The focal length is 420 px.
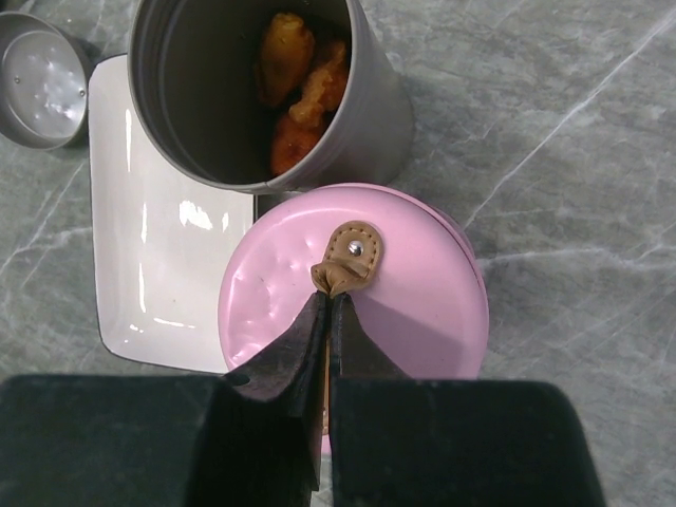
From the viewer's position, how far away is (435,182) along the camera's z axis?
297 mm

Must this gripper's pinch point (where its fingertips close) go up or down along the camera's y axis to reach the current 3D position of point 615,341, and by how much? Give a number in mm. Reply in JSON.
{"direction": "down", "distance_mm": 42}

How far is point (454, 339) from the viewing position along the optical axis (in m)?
0.15

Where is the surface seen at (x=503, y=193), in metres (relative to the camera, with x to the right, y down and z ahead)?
(0.108, -0.040, 0.285)

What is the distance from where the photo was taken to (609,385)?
277 millimetres

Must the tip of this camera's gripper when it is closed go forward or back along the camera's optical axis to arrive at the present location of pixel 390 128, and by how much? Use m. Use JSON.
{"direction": "forward", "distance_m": 0.082}

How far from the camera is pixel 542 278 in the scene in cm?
28.3

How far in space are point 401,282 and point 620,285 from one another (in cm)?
20.4

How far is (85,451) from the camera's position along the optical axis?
3.0cm

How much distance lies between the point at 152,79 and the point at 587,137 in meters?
0.26

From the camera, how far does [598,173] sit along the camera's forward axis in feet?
0.88

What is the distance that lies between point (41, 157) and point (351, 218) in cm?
39.6

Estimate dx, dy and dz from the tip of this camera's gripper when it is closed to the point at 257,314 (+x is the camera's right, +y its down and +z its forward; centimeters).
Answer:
(-2.9, 0.6, 1.3)

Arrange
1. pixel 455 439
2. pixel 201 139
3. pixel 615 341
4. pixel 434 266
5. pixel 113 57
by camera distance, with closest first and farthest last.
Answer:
pixel 455 439, pixel 434 266, pixel 201 139, pixel 615 341, pixel 113 57

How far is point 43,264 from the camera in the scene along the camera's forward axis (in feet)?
1.35

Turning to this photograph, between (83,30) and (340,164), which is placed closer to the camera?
(340,164)

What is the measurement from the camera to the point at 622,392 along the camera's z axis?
275 mm

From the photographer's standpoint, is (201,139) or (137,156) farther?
(137,156)

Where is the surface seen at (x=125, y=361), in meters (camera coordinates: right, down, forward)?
(-0.210, 0.105, 0.392)

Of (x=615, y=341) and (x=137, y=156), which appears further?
(x=137, y=156)

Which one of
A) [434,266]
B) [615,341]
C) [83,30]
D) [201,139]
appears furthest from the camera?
[83,30]

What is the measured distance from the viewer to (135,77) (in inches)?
7.07

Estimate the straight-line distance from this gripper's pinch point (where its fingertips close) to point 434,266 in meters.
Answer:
0.04

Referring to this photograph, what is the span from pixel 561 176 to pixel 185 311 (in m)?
0.31

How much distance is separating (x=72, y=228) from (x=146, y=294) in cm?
11.1

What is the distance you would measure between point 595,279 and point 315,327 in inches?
9.49

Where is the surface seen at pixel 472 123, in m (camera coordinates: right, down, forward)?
(0.088, -0.089, 0.287)
